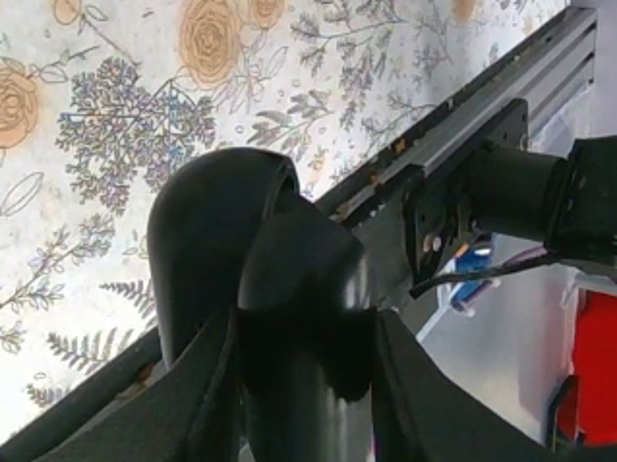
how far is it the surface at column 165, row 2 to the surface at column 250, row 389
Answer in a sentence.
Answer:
Measured in 3D, the distance from the surface at column 165, row 2 to the surface at column 250, row 389 is 219 mm.
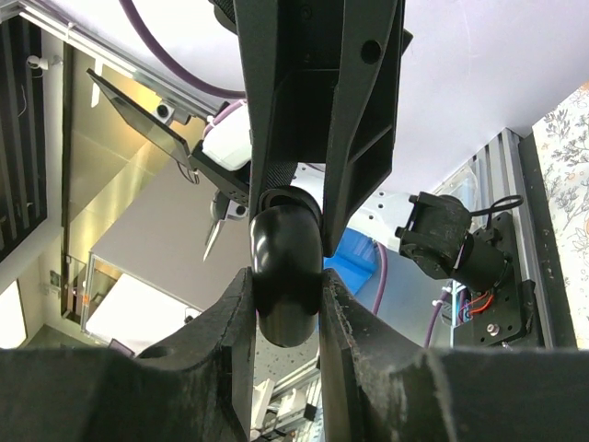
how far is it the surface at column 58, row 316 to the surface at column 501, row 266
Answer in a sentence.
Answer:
Measured in 3D, the distance from the surface at column 58, row 316 to the surface at column 501, row 266 is 5249 mm.
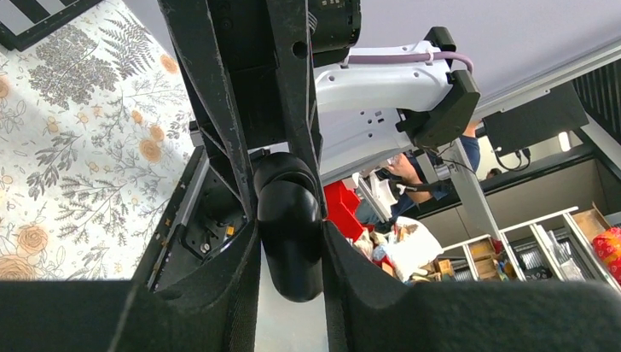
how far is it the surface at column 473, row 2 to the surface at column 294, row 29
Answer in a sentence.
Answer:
Measured in 3D, the distance from the surface at column 473, row 2 to the surface at column 294, row 29 is 662 mm.
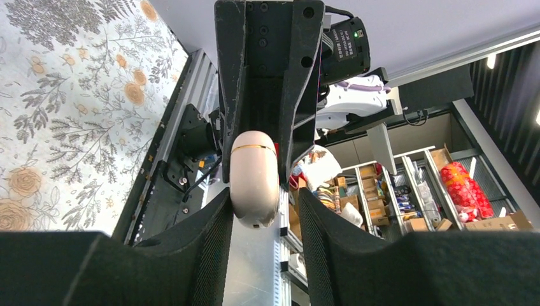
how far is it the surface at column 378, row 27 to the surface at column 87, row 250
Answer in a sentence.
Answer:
Measured in 3D, the distance from the surface at column 378, row 27 to the surface at column 87, row 250 is 770 mm.
